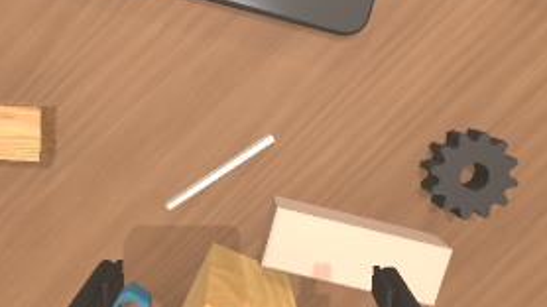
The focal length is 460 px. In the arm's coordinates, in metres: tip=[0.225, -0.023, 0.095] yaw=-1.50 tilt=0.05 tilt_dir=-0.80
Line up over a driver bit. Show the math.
Driver bit: pixel (221, 172)
Where the gripper would land: (242, 195)
Gap right in the image ≈ -0.010 m
Gap up in the image ≈ 0.013 m
Image right, in the arm's axes = (cos(yaw), sin(yaw)) = (cos(-1.50), sin(-1.50)) = (0.071, -0.997)
Image up, in the arm's axes = (-sin(yaw), cos(yaw)) = (0.997, 0.071)
Move = gap right × image right + gap up × image up = -0.010 × (0.071, -0.997) + 0.013 × (0.997, 0.071) = (0.012, 0.011) m
New position = tip + move = (0.225, -0.023) + (0.012, 0.011) = (0.237, -0.012) m
Distance to move = √(0.012² + 0.011²) = 0.016 m
Lined up before the move (within 0.02 m)? 0.016 < 0.02, so yes
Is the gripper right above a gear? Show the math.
Gear: pixel (483, 178)
Where the gripper would land: (242, 195)
Gap right in the image ≈ 0.117 m
Gap up in the image ≈ 0.012 m
Image right, in the arm's axes = (cos(yaw), sin(yaw)) = (cos(-1.50), sin(-1.50)) = (0.071, -0.997)
Image up, in the arm's axes = (-sin(yaw), cos(yaw)) = (0.997, 0.071)
Move = gap right × image right + gap up × image up = 0.117 × (0.071, -0.997) + 0.012 × (0.997, 0.071) = (0.020, -0.116) m
New position = tip + move = (0.225, -0.023) + (0.020, -0.116) = (0.245, -0.139) m
Distance to move = √(0.020² + (-0.116)²) = 0.118 m
Lined up (within 0.02 m)? 0.118 ≥ 0.02, so no
